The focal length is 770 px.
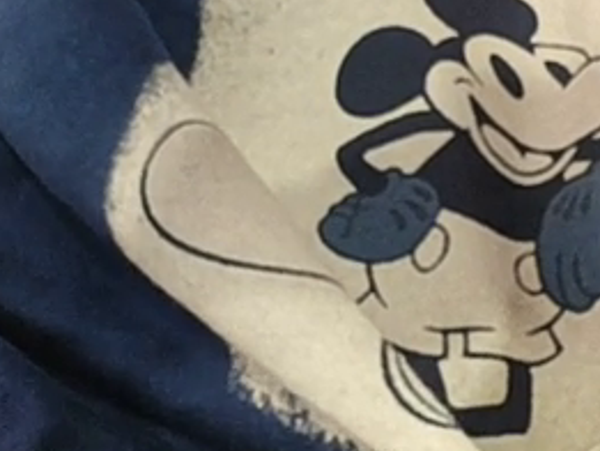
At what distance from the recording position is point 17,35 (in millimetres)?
185

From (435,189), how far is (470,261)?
0.020 meters

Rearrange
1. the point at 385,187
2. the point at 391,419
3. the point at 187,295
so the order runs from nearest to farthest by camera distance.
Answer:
the point at 391,419 < the point at 187,295 < the point at 385,187

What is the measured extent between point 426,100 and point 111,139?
7.4 centimetres

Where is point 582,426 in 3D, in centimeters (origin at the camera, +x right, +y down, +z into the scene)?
(5.2, 3.9, 13.6)

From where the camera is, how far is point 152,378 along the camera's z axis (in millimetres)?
162

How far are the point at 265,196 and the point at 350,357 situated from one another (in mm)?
37

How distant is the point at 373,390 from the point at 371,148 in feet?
0.221

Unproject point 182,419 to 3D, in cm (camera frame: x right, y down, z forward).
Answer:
(-2.5, 4.0, 15.7)

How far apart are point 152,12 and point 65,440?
0.112 m

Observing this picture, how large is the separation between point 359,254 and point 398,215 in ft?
0.042

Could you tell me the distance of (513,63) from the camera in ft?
0.590

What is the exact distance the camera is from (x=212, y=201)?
0.151m

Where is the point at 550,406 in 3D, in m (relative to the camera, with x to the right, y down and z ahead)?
(0.047, 0.035, 0.139)

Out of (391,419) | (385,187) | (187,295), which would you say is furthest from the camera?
(385,187)

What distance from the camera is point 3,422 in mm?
160

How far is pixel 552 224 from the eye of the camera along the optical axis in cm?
15.9

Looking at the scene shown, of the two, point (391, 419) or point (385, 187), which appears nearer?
point (391, 419)

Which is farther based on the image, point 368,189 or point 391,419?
point 368,189

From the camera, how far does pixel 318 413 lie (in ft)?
0.450

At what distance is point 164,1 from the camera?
205 mm

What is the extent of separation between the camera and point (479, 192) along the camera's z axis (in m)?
0.167
